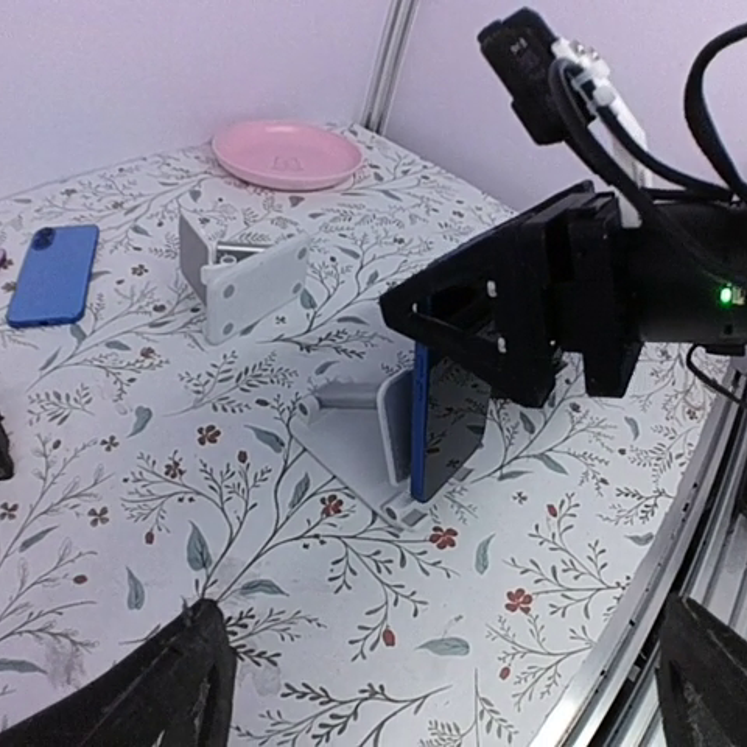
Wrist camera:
- What's the lateral misalignment of the white stand at pixel (352, 427) relative to the jaws?
- 2.6in to the left
- What's the lateral misalignment of the phone at pixel (52, 287) relative to the jaws?
- 13.2in to the left
- How much farther forward along the tool axis is the white stand at pixel (352, 427) than the fingertips?
- ~9.9in
